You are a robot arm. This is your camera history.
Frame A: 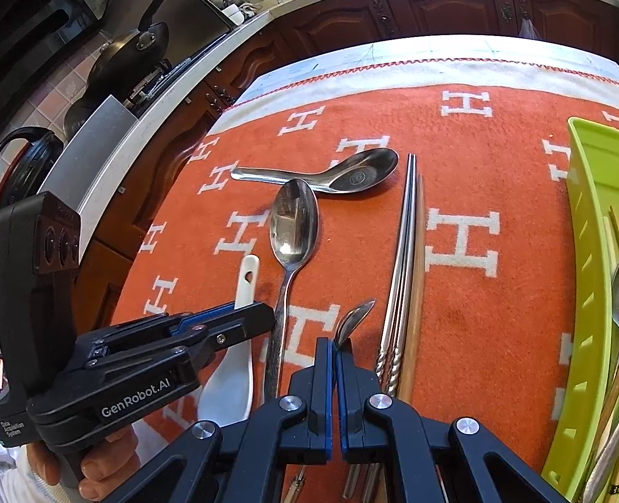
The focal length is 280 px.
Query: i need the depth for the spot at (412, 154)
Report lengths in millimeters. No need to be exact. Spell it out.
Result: one hundred ninety-three millimetres
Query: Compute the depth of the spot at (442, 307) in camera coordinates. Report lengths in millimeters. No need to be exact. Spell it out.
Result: one hundred thirty-four millimetres
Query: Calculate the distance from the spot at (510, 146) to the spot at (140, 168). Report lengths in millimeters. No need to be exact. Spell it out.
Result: five hundred thirty millimetres
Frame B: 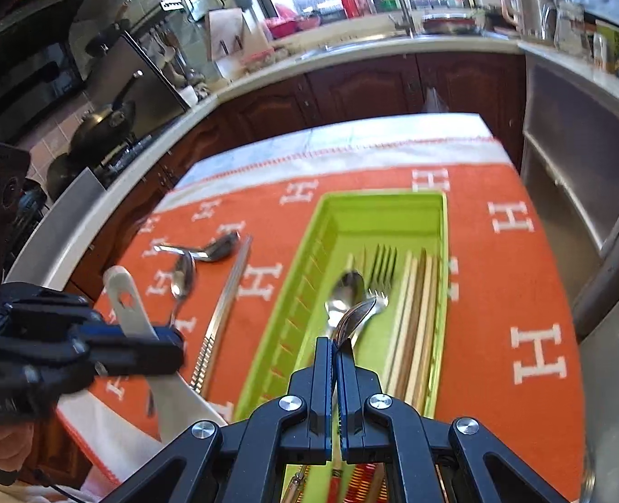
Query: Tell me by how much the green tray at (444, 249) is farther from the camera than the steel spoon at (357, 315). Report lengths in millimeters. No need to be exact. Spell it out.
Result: fifty-nine millimetres
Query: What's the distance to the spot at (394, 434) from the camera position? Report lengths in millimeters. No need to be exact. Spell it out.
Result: fifty-nine millimetres
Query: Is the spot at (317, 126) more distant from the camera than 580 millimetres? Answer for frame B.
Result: yep
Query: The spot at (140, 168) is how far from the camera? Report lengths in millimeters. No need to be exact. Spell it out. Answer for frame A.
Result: four hundred twenty-three millimetres
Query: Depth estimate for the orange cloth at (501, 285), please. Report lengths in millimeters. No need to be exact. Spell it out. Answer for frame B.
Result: one hundred ninety-three millimetres
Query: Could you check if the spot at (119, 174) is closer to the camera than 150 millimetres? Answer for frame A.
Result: nope
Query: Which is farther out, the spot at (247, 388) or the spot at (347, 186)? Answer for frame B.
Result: the spot at (347, 186)
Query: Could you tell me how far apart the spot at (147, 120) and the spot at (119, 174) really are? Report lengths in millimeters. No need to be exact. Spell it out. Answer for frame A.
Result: one hundred fifteen millimetres
